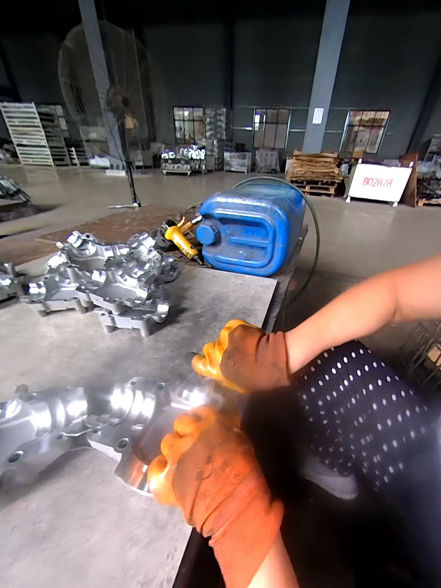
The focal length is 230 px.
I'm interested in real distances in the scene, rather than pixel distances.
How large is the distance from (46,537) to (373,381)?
1.545ft

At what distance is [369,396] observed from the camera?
1.228 feet

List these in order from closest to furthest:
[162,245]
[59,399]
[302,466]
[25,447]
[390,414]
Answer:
[25,447] → [59,399] → [390,414] → [302,466] → [162,245]

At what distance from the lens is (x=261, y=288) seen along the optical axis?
0.666 meters

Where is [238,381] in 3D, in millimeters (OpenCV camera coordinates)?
(25, 115, 301)

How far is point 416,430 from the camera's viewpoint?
342mm

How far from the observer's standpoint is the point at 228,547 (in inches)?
7.30

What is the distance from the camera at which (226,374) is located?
0.301 metres

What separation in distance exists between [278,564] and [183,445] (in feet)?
0.386

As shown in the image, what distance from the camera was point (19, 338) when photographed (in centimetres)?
49.1

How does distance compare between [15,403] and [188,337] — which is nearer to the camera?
[15,403]

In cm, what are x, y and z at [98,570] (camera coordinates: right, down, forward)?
(-10.7, 24.7, 20.7)

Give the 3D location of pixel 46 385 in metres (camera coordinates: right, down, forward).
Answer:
(-0.268, 0.143, 0.382)

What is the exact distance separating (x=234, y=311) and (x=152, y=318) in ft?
0.632

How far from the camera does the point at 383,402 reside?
0.366 metres

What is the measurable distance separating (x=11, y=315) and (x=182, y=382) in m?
0.470

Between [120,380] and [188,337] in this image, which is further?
[188,337]

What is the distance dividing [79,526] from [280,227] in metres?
0.673

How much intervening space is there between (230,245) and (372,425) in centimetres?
59.1

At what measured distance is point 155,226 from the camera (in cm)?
125.0

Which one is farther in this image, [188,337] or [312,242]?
[312,242]

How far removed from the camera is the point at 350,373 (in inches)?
15.57

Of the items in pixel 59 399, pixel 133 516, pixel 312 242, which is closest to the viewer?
pixel 133 516
